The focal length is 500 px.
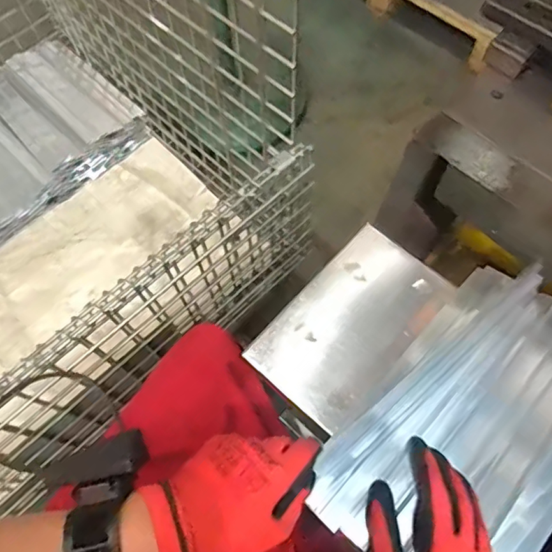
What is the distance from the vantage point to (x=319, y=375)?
56.0cm

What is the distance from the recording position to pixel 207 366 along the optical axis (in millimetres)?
575

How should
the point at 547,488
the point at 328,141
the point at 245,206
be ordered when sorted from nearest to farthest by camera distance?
the point at 547,488, the point at 245,206, the point at 328,141

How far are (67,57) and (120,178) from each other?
34.5 centimetres

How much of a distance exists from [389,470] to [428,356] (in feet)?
0.424

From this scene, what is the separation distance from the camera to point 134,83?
104.4cm

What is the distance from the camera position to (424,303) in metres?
0.572

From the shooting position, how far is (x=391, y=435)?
50.8cm

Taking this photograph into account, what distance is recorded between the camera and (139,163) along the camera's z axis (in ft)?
3.802

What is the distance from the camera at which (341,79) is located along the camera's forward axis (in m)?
1.364

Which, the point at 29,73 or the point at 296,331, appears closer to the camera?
the point at 296,331

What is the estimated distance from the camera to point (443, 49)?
1.323 metres

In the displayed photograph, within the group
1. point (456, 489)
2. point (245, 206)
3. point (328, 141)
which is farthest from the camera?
point (328, 141)

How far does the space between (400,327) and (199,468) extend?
0.975ft

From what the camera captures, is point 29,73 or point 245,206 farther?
point 29,73

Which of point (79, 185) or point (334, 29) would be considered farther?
point (334, 29)

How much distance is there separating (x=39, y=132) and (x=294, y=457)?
4.015 ft

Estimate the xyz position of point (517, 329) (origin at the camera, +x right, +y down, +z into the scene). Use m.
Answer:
(0.260, 0.058, 0.534)

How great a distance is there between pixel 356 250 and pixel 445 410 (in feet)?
0.673

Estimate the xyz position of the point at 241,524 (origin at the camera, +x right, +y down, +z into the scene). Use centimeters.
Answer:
(-2.3, 16.7, 33.3)

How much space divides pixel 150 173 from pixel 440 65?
0.813m

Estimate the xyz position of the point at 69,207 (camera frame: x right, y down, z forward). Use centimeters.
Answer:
(-45.1, -15.0, 108.7)

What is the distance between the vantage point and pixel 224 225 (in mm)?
733
